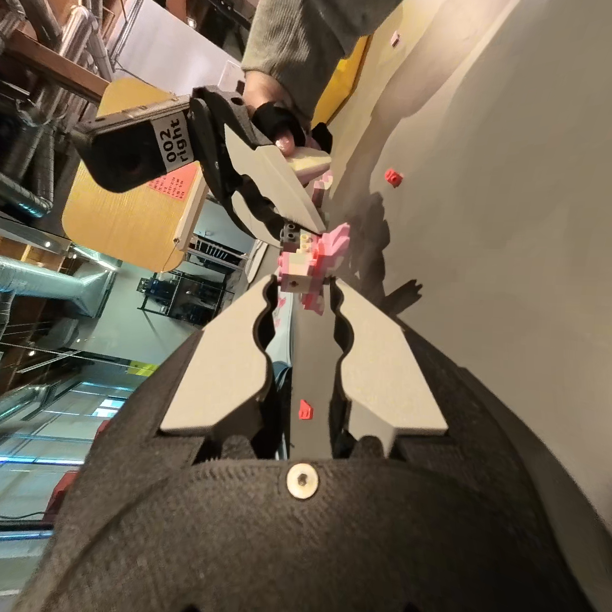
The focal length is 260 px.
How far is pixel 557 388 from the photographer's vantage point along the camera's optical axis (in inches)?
3.31

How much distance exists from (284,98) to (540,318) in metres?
0.23

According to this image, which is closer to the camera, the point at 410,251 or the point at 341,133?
the point at 410,251

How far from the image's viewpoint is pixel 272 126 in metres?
0.17

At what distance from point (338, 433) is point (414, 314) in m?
0.09

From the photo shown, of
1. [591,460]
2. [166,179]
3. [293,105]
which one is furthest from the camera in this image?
[166,179]

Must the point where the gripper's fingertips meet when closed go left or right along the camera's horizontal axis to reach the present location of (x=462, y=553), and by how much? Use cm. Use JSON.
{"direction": "right", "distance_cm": 2.5}

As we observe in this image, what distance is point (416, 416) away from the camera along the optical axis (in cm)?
6.6

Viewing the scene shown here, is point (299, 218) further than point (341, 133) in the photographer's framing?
No

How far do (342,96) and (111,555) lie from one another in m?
0.50

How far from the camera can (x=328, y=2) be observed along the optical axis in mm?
179

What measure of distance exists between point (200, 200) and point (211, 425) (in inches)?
22.03

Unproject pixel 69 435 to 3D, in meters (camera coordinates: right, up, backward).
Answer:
(-4.403, -2.417, -4.777)

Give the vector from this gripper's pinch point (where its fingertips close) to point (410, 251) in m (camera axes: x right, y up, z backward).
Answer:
(0.066, 0.019, -0.011)

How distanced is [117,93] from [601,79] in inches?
27.48

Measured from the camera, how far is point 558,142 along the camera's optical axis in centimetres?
10.7

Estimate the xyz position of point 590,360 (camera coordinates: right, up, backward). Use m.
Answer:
(0.088, -0.017, -0.079)

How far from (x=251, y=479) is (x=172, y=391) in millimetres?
36

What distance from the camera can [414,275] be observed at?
15.4 cm

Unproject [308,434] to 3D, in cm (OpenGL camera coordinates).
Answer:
(0.2, -9.9, -19.8)

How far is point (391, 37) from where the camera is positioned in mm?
308

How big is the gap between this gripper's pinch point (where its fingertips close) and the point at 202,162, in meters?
0.16

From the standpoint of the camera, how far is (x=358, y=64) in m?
0.37

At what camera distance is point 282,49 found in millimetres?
193

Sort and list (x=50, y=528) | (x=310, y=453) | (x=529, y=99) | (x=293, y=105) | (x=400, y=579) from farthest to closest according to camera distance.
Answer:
(x=50, y=528), (x=293, y=105), (x=310, y=453), (x=529, y=99), (x=400, y=579)

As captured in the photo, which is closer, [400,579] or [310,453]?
[400,579]

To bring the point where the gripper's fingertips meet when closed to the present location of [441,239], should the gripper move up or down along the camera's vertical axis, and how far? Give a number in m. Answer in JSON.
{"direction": "up", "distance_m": 0.022}
